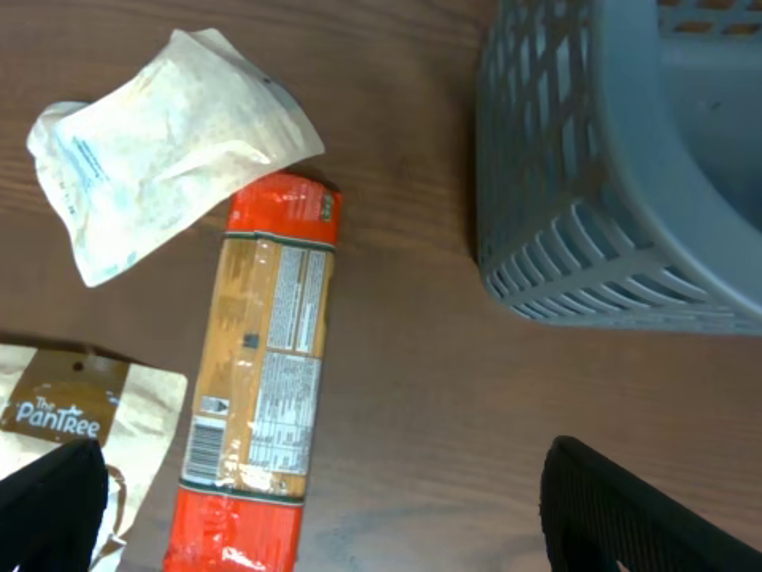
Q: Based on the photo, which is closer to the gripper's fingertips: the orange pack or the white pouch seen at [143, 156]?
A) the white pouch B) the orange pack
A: B)
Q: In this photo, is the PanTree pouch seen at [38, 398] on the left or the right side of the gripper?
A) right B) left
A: B)
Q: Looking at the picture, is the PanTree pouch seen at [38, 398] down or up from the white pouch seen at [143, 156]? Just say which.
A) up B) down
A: B)
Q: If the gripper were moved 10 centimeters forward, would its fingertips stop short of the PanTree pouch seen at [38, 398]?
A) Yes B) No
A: A)
